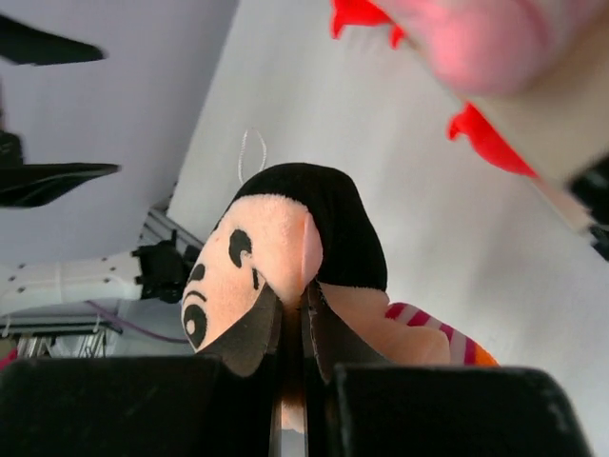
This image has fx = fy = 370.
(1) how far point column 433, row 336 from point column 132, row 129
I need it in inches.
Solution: 32.6
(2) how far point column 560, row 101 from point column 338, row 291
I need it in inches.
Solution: 5.4
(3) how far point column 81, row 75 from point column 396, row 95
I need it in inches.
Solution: 23.2
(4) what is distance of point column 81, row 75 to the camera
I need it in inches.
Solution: 27.4
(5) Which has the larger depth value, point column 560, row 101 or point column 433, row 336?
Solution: point column 560, row 101
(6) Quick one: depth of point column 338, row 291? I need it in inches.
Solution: 5.6
